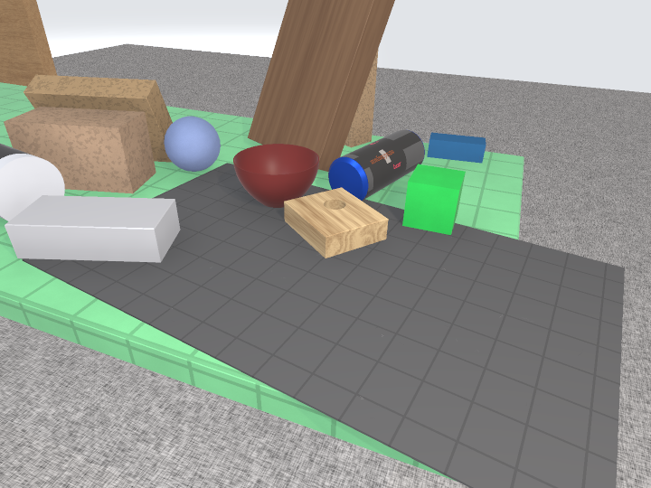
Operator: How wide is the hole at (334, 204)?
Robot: 2.2 centimetres
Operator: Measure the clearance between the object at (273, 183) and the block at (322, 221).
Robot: 0.8 centimetres
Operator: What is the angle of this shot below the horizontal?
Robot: 32°
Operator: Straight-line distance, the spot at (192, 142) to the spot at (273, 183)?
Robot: 14.2 centimetres
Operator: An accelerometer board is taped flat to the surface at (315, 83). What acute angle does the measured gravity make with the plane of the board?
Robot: 25°
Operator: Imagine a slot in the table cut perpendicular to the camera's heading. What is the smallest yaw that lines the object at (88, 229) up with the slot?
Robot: 1°
